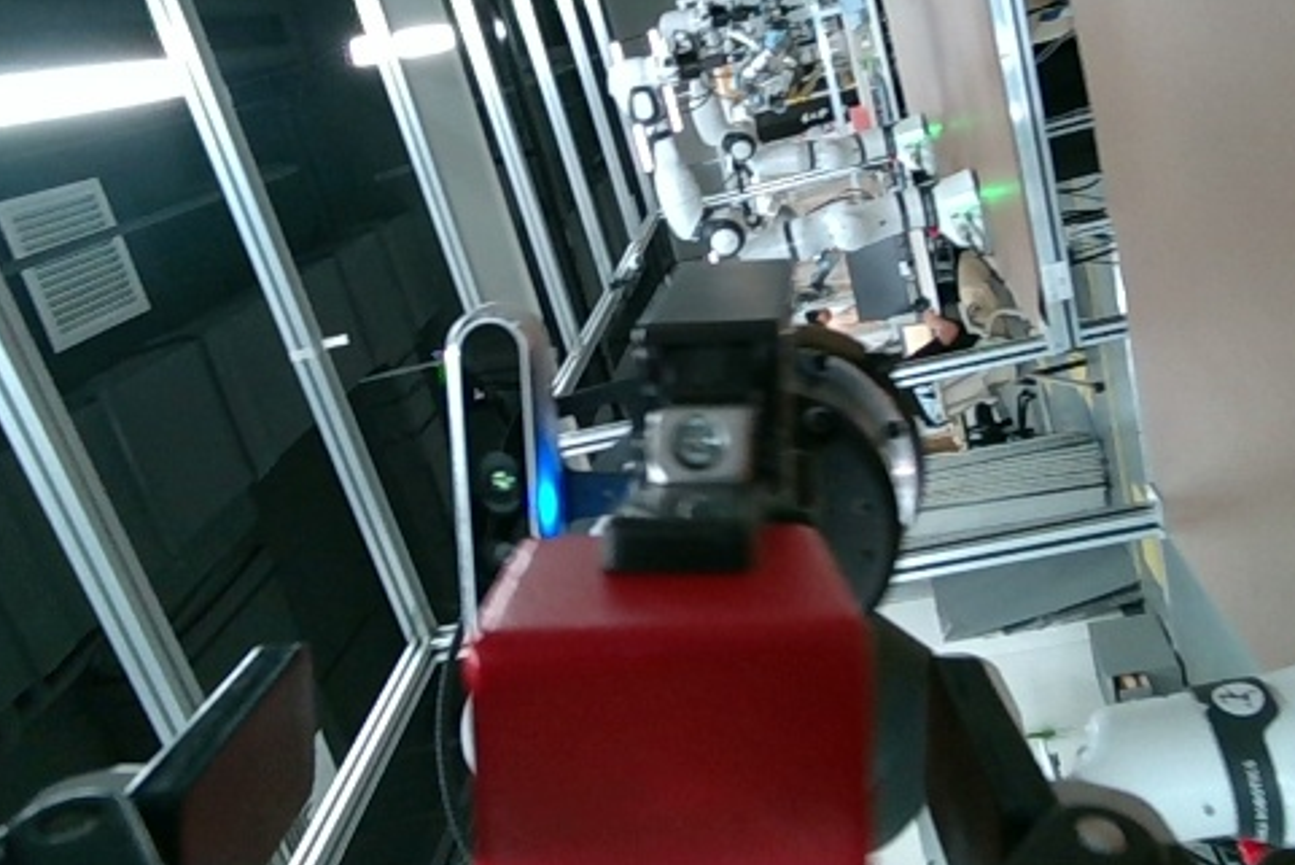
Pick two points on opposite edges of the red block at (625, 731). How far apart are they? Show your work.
Real size ≈ 4.3 cm
Edges: (475, 731), (868, 731)
Apparent size = 868 − 475 = 393 px
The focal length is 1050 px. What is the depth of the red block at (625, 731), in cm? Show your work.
Distance = focal length × real size ÷ apparent size = 1050 × 4.3 ÷ 393 = 11.5 cm
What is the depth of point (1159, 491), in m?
1.541
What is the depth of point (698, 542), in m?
0.130
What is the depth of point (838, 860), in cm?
11.4
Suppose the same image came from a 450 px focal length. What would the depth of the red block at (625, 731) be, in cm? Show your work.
Distance = focal length × real size ÷ apparent size = 450 × 4.3 ÷ 393 = 4.9 cm
